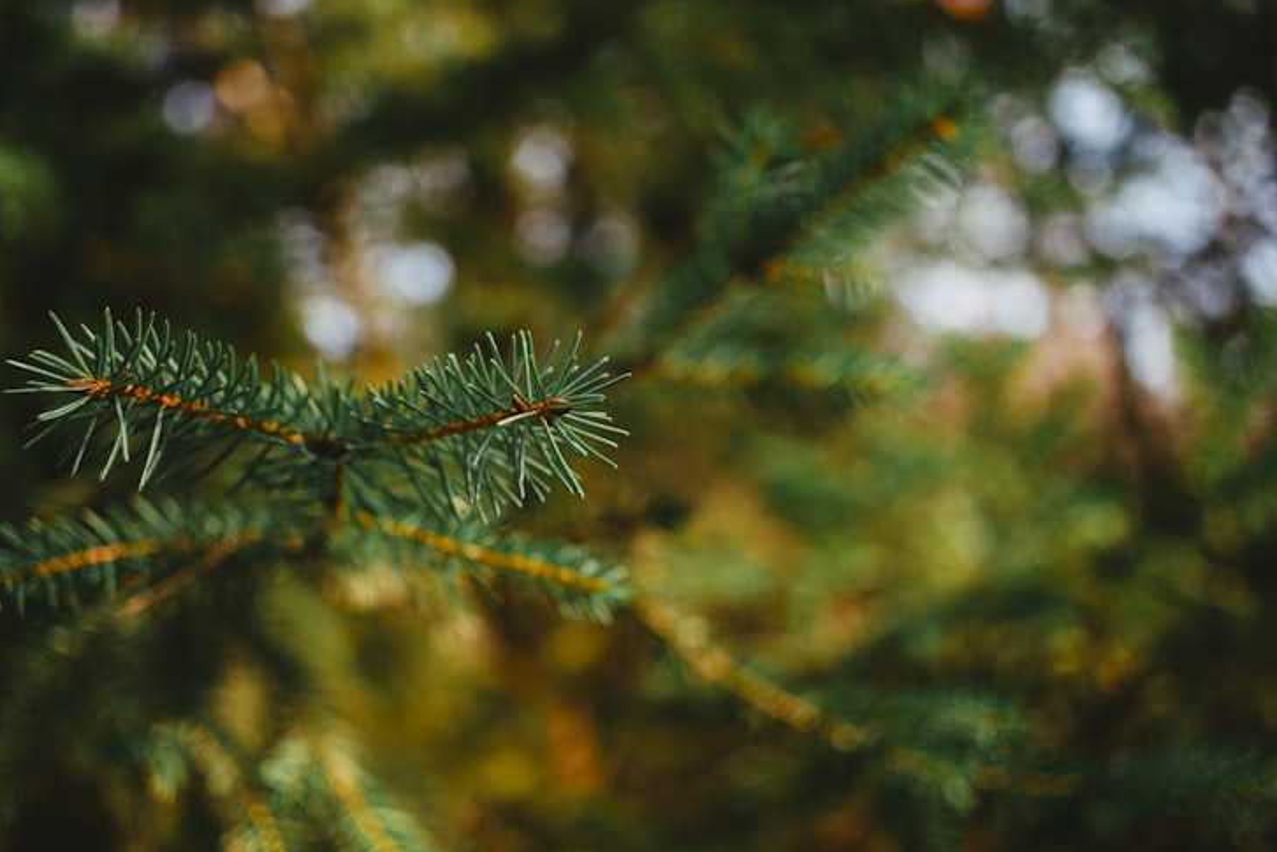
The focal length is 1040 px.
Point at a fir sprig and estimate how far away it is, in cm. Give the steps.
Location: (326, 421)
Edges: (20, 389), (621, 432)
Size in the image = √((621 − 20)² + (432 − 389)²) = 603 px
Physical size ≈ 13.0 cm
Distance from the camera = focal length × physical size ÷ size in the image = 1040 × 13.0 ÷ 603 = 22.4 cm
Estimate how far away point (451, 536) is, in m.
0.277
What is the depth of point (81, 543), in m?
0.263
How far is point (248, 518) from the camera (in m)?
0.291
